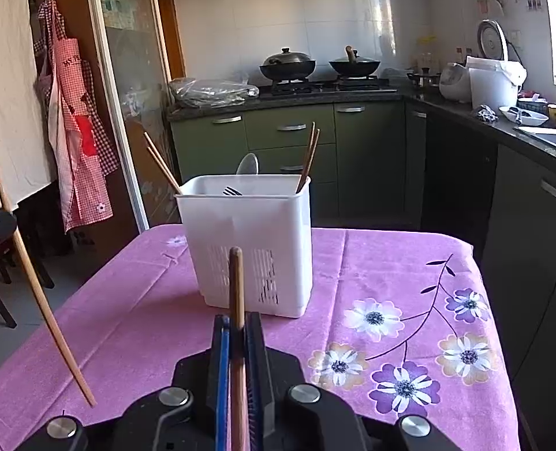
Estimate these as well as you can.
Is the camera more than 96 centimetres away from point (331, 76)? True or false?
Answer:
True
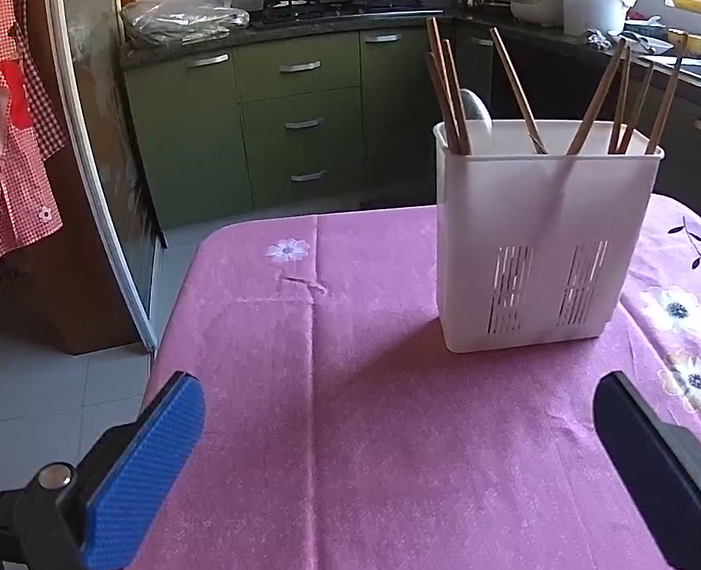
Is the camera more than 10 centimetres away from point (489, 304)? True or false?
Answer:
True
